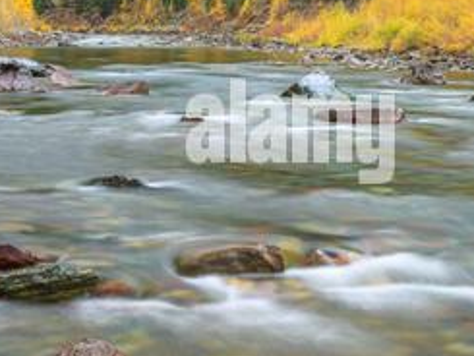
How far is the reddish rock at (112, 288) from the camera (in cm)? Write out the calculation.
Opposite edges: (92, 290), (137, 291)
Actual span ≈ 31.1 cm
Apparent span = √((137 − 92)² + (291 − 290)²) = 45 px
Focal length ≈ 930 px
Distance = focal length × actual span ÷ apparent span = 930 × 31.1 ÷ 45 = 642.7 cm
